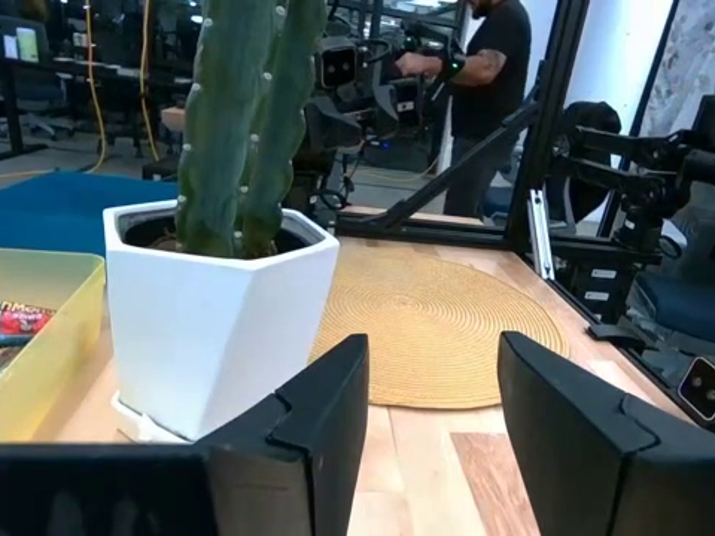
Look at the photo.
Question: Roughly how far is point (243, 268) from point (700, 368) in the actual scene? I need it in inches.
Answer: My estimate is 15.9 in.

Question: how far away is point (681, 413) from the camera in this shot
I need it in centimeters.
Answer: I'd estimate 42.6 cm.

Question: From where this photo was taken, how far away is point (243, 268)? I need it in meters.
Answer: Approximately 0.258 m.

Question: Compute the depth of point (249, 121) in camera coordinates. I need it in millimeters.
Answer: Somewhere near 267 mm.

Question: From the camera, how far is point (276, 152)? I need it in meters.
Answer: It's about 0.280 m away.

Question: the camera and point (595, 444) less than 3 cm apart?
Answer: No.

